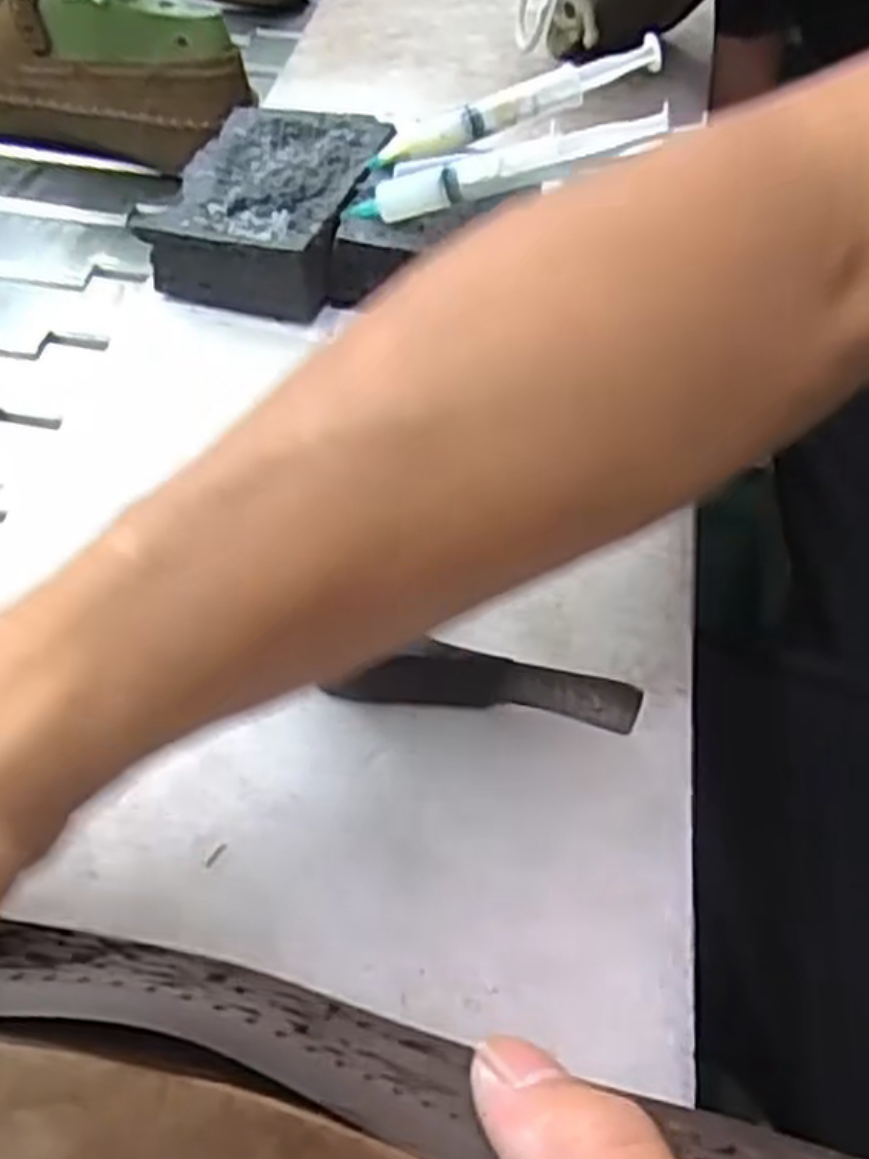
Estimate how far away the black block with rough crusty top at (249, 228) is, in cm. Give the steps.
Opposite edges: (293, 109), (215, 309)
Actual size ≈ 10.1 cm
Size in the image = √((293 - 215)² + (309 - 109)²) = 215 px
Focal length ≈ 1040 px
Distance = focal length × actual size / size in the image = 1040 × 10.1 / 215 = 48.9 cm
